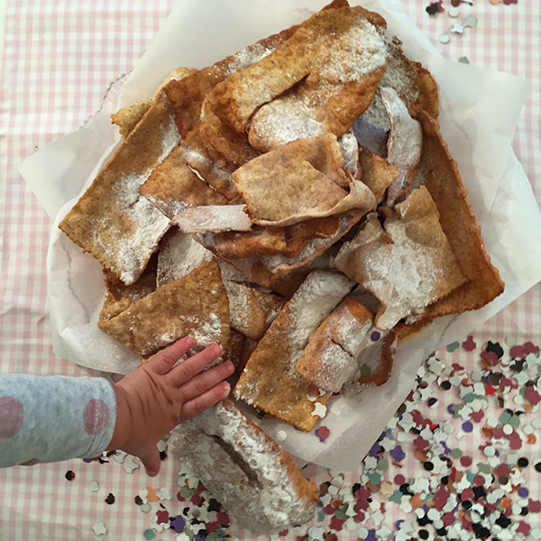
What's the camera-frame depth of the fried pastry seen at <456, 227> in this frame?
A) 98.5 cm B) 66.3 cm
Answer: B)
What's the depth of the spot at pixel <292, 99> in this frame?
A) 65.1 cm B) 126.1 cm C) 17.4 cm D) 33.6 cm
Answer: A)
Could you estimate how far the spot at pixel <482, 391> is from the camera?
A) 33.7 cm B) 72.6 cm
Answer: B)
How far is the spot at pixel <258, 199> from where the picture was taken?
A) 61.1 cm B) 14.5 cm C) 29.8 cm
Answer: A)
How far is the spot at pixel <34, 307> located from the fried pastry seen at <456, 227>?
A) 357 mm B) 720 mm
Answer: A)
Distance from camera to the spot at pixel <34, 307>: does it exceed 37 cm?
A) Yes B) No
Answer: A)
